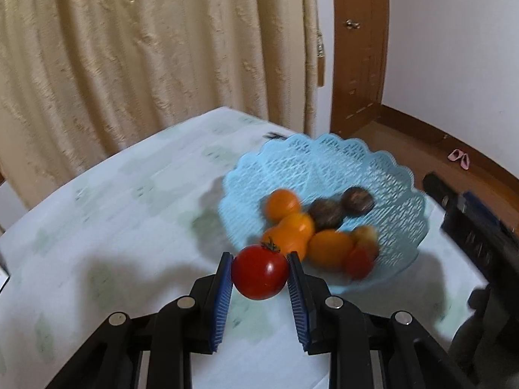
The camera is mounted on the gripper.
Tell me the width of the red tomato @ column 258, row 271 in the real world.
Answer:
Looks like 2.8 cm.
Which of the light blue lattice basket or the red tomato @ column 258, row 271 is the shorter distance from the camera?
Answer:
The red tomato is the nearer one.
